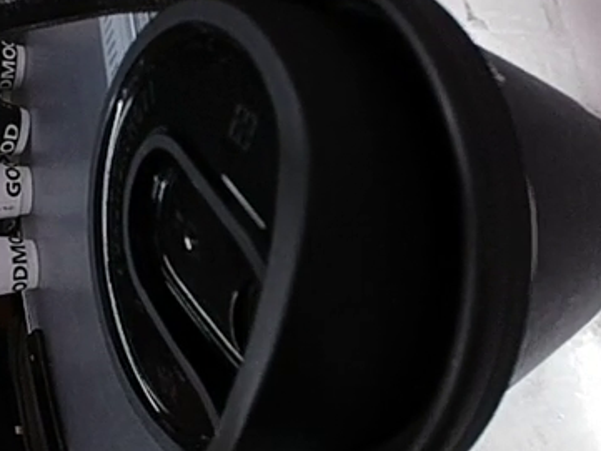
Which is closest to the camera between the spot at pixel (588, 378) and the spot at pixel (303, 260)?
Answer: The spot at pixel (303, 260)
How far away does the lidded cup @ (458, 207) sit from the point where this was shot?
Answer: 0.056 meters
how much farther is the spot at pixel (498, 2) compared to the spot at pixel (127, 327)
Answer: 0.064 meters
From where this photo was taken, how far away is the spot at pixel (540, 438)?
Answer: 0.163 meters
What depth does the camera see the spot at pixel (167, 245) at?
Answer: 0.095 meters
How far apart, point to point, are the lidded cup @ (458, 207) and the spot at pixel (498, 2)?
Answer: 0.139 meters
how far away is the spot at pixel (135, 390) from the camera in this shot
Answer: 0.100 meters
